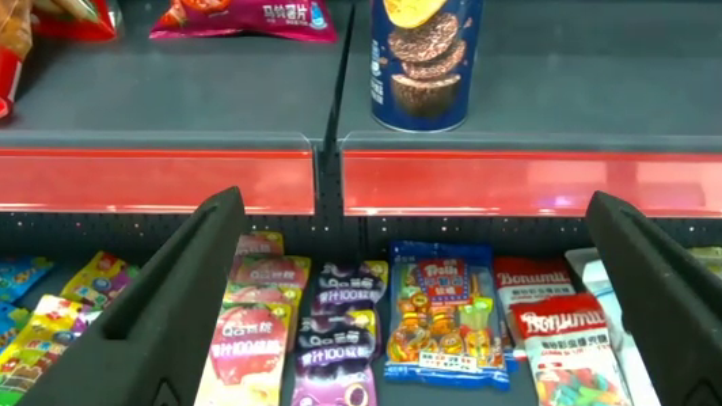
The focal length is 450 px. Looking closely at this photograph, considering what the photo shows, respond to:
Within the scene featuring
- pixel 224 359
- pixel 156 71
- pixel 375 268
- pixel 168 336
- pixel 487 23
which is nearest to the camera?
pixel 168 336

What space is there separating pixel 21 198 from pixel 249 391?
1.195 ft

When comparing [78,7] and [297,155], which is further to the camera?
[78,7]

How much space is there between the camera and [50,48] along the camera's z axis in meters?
0.41

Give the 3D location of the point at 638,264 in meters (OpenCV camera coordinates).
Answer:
(0.063, 0.014, 0.096)

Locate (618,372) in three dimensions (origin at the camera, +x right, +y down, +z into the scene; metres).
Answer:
(0.340, 0.223, 0.551)

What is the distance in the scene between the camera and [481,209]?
0.858 feet

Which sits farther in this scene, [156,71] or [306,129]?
[156,71]

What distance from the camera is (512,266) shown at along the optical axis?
2.250ft

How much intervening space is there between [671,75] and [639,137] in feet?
0.44

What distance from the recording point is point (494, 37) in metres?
0.41

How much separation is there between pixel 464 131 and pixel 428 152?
31 mm

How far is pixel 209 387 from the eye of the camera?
562 mm

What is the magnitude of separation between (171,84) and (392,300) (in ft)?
1.36

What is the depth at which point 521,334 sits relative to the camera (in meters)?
0.59

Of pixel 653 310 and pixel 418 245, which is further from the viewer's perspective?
pixel 418 245

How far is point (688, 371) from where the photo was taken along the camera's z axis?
0.08 metres

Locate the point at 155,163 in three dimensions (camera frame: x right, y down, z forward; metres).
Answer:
(-0.123, -0.023, 0.275)

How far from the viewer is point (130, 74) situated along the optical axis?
36.2 centimetres

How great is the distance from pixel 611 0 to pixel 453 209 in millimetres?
391

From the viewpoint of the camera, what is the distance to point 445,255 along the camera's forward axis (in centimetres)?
68.7

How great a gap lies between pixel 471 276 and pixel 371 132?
44.4 cm

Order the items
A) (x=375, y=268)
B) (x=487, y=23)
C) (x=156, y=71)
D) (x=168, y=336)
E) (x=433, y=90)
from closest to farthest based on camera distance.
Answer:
(x=168, y=336) < (x=433, y=90) < (x=156, y=71) < (x=487, y=23) < (x=375, y=268)
